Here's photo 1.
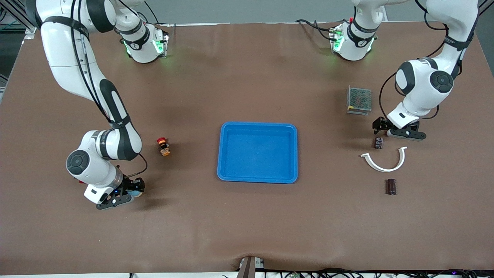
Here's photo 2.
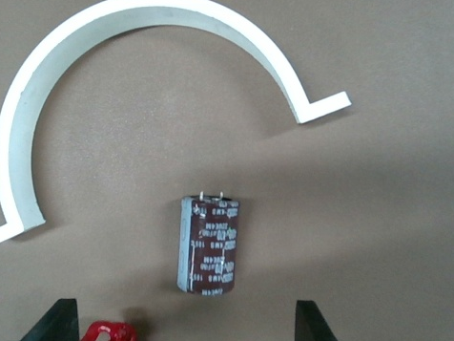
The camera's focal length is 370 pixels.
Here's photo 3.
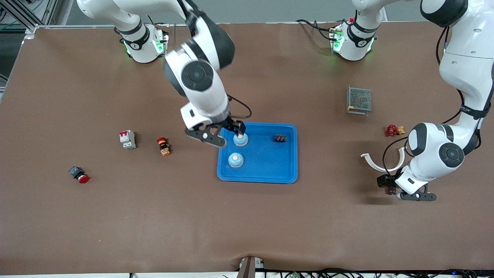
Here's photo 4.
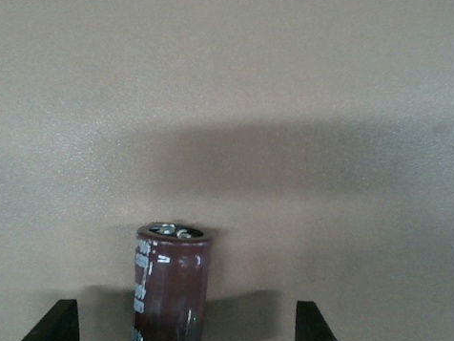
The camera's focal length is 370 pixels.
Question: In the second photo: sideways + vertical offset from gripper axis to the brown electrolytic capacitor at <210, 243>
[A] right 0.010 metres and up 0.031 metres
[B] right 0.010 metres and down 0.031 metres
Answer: A

